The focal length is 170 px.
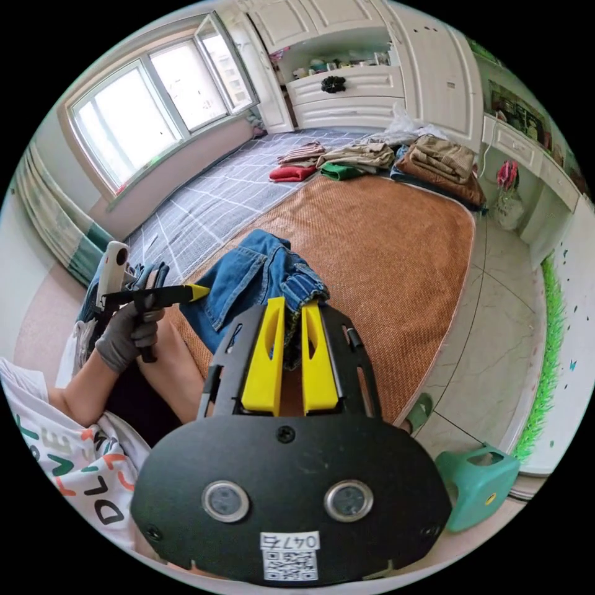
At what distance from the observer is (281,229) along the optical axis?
21.51 inches

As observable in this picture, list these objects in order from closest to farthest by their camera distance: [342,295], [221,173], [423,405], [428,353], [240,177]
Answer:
[428,353]
[342,295]
[423,405]
[240,177]
[221,173]

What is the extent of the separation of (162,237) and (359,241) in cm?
112.2

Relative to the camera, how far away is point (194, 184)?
1280mm

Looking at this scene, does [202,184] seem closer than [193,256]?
No

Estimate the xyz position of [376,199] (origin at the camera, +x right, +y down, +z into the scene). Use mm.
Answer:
(271, -350, 511)

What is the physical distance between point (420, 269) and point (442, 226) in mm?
220

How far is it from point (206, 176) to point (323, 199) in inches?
57.87

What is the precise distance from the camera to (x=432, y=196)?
0.46 metres

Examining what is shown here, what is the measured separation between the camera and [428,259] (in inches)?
13.89

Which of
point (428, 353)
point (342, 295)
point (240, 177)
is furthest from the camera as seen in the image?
point (240, 177)

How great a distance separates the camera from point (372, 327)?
1.028 feet

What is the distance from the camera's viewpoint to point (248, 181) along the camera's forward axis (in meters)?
0.88

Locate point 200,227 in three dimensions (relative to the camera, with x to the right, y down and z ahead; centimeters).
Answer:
(-47.8, -35.3, 72.1)

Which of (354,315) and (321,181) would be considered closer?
(354,315)

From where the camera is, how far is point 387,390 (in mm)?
251

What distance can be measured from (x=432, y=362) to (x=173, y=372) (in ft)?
1.71

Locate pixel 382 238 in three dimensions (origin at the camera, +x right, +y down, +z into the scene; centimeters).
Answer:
(22.7, -16.9, 42.1)

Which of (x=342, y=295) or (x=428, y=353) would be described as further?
(x=342, y=295)

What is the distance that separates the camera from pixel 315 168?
0.70m

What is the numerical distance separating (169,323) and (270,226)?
17.42 inches

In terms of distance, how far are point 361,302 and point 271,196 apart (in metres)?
0.63

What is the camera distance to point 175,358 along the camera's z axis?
31.9 centimetres
